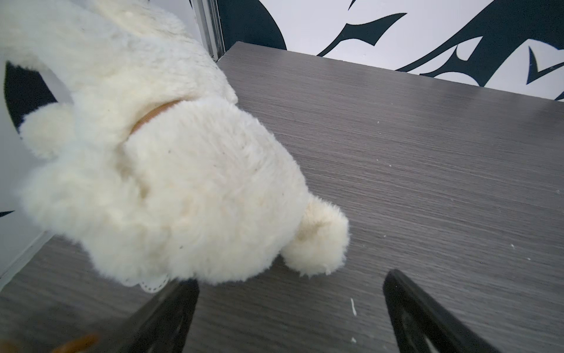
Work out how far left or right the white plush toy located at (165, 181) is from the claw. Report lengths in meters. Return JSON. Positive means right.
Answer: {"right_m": -0.051}
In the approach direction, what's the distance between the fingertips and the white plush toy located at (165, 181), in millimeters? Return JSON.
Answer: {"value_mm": 10}
